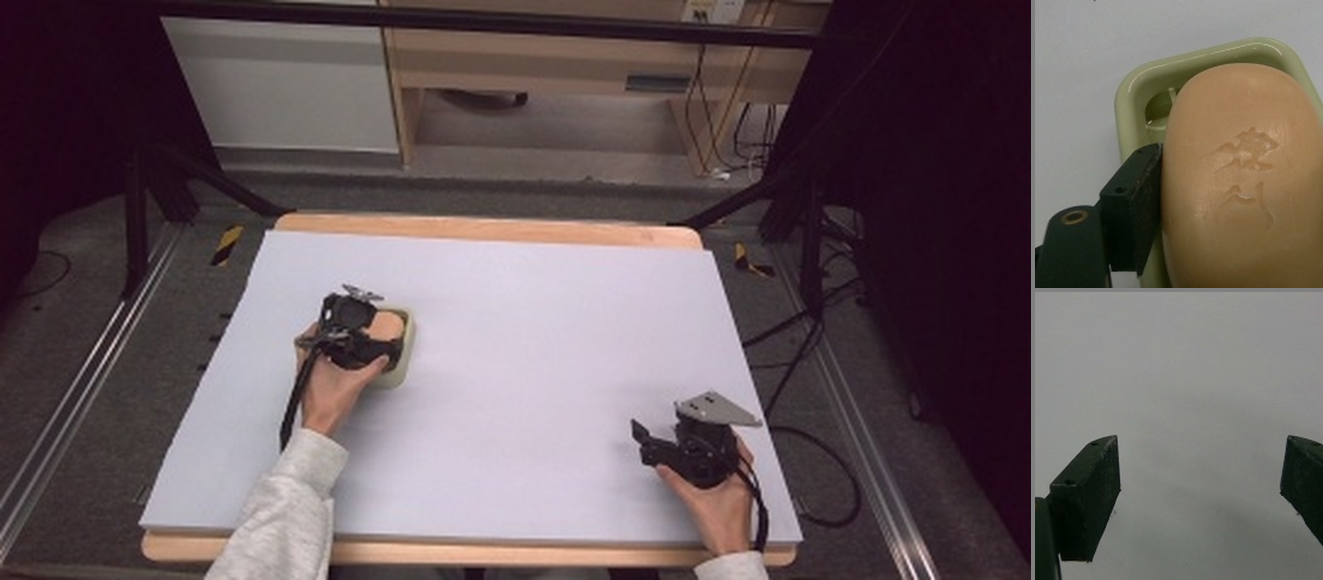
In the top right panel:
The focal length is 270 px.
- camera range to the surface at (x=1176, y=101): 9.3 centimetres
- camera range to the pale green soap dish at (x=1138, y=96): 12.4 centimetres
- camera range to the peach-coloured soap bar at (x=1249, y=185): 7.1 centimetres
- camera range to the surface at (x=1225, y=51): 12.3 centimetres
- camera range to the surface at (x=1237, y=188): 7.2 centimetres
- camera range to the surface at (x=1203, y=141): 7.9 centimetres
